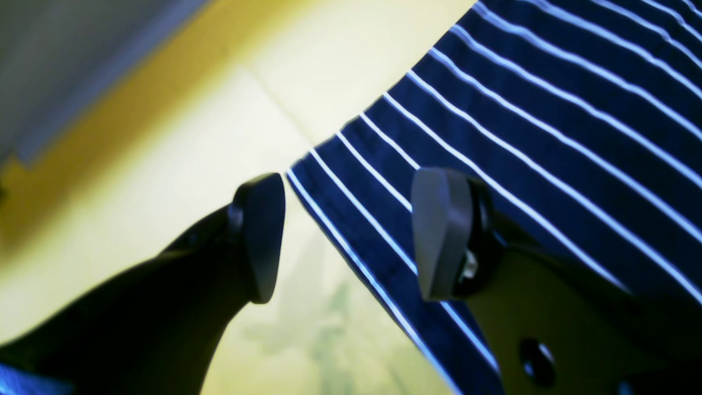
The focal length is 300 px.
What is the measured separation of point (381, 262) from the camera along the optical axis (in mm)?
202

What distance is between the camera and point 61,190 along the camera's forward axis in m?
0.331

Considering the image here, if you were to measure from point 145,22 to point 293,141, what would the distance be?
323mm

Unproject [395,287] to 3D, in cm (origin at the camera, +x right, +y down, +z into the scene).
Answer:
(2.9, 5.9, 19.3)

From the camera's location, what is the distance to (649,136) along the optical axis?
18.0 cm

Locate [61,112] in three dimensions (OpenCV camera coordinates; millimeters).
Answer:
(-374, -110, 388)

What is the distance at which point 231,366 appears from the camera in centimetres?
20.6

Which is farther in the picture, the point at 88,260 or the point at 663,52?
the point at 88,260

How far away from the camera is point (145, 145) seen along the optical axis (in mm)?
314

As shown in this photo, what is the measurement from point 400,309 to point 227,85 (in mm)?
271

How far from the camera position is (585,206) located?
17.9 centimetres

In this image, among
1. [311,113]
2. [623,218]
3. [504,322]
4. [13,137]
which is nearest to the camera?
[504,322]

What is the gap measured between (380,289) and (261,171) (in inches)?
5.58

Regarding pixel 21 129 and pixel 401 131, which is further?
pixel 21 129

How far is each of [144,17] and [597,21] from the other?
1.671 feet

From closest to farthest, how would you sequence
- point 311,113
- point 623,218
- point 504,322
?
point 504,322 → point 623,218 → point 311,113

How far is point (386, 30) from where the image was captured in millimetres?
272

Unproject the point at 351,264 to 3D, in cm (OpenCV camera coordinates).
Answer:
(0.1, 4.7, 20.8)

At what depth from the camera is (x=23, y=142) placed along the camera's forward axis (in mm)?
395

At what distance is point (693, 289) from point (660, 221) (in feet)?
0.125

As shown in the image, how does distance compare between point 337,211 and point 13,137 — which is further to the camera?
point 13,137

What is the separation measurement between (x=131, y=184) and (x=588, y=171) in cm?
38.7

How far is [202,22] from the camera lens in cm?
36.1
